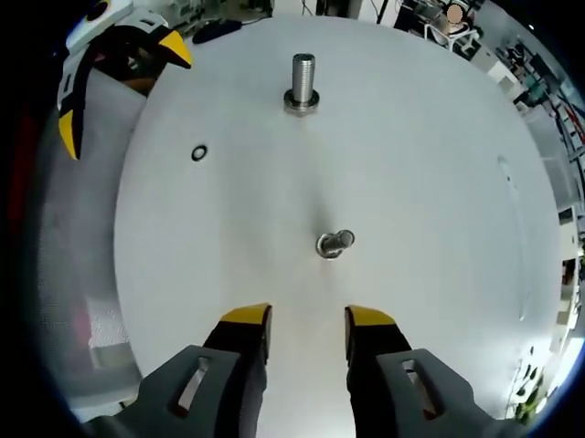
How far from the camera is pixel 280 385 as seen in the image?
0.405 feet

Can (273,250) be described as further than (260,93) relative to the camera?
No

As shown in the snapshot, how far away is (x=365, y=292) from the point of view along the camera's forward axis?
0.468 ft

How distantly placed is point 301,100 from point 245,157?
0.077 metres

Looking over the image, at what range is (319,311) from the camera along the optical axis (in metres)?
0.139

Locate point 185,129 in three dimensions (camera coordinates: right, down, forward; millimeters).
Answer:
(-130, -106, 172)

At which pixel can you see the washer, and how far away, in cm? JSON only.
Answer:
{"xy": [198, 151], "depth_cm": 16.6}

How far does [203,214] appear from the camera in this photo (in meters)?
0.153

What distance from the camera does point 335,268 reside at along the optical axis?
14.6 centimetres

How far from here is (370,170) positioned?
0.541 ft

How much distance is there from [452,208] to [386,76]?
0.676ft

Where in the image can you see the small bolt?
(335,243)

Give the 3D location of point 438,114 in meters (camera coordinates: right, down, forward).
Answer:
(0.195, -0.154, 0.191)

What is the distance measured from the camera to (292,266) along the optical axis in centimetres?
14.6

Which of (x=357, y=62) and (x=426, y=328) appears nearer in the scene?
(x=426, y=328)

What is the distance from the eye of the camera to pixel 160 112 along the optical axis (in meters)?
0.180

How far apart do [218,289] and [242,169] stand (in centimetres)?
10.5

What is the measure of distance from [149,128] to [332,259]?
10.76 inches

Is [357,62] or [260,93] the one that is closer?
[260,93]
